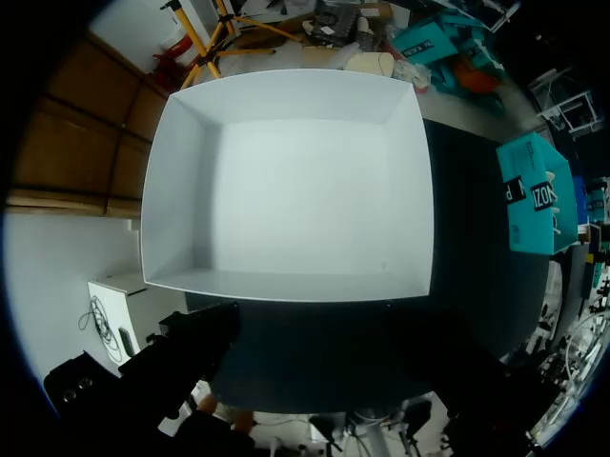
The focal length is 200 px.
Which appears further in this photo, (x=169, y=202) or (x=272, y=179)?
(x=272, y=179)

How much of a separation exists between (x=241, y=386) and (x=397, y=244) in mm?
453

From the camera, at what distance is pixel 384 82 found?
209 mm

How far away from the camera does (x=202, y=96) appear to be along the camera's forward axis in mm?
236

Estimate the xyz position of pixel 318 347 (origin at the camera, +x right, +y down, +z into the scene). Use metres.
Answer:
(0.015, 0.220, 0.347)

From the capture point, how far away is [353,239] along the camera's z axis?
343 millimetres

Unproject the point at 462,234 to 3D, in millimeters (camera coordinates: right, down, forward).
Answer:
(327, 0, 344)

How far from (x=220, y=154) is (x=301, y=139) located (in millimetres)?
160

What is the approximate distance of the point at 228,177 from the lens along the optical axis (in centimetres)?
34.2

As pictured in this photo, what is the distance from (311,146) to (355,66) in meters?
1.12

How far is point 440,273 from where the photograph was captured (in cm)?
34.5

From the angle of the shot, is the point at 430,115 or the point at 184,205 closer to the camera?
the point at 184,205

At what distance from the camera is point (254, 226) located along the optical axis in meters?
0.34

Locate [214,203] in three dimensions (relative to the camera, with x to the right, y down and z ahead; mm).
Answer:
(-179, -59, 343)

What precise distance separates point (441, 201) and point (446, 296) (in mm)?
202

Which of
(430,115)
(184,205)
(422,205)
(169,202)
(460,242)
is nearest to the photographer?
(422,205)

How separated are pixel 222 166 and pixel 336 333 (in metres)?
0.39

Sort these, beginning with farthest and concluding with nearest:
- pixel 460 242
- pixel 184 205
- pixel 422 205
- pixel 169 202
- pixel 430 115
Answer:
pixel 430 115
pixel 460 242
pixel 184 205
pixel 169 202
pixel 422 205

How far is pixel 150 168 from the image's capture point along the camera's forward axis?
0.682ft

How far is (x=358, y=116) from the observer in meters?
0.32

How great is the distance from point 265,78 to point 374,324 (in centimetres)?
45.5

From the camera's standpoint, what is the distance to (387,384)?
1.136 ft
